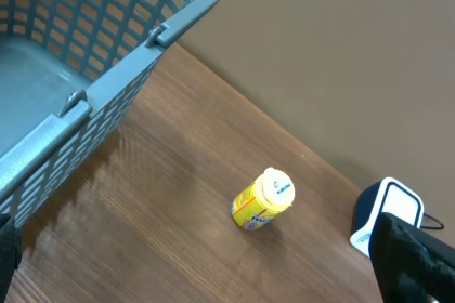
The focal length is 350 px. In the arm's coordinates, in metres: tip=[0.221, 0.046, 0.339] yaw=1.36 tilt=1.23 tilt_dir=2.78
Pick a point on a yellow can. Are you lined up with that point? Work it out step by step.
Yellow can: at (265, 198)
Where the gripper would land, going straight down: below the picture
Error right in the picture ≈ 0.225 m
Error up in the picture ≈ 0.193 m
Picture right, in the arm's axes = (cos(yaw), sin(yaw)) = (cos(1.36), sin(1.36)) = (0.209, 0.978)
Picture up, in the arm's axes = (-sin(yaw), cos(yaw)) = (-0.978, 0.209)
Move = error right × picture right + error up × picture up = 0.225 × (0.209, 0.978) + 0.193 × (-0.978, 0.209) = (-0.142, 0.260) m
New position = tip + move = (0.221, 0.046) + (-0.142, 0.260) = (0.079, 0.306) m
Distance to move = √((-0.142)² + 0.260²) = 0.296 m
Lined up (within 0.02 m)? 0.296 ≥ 0.02, so no
